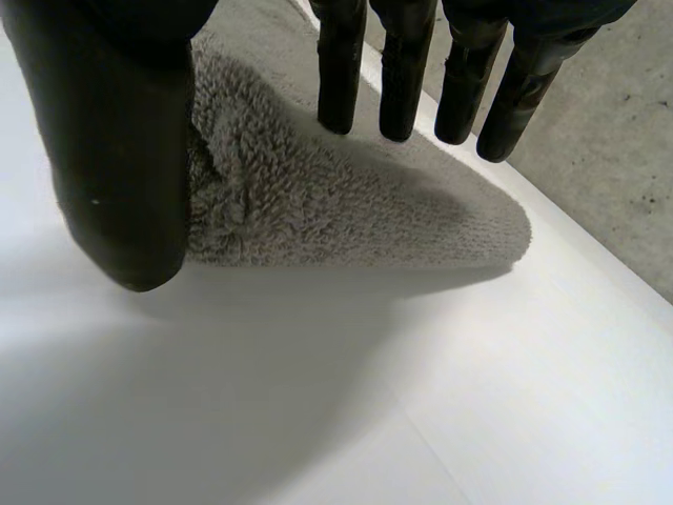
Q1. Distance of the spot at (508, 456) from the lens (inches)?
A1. about 10.0in

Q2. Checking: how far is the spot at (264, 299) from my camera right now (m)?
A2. about 0.263m

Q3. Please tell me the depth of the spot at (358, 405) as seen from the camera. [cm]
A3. about 23.7cm

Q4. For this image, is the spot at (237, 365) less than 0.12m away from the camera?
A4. nope

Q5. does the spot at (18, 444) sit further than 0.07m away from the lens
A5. yep

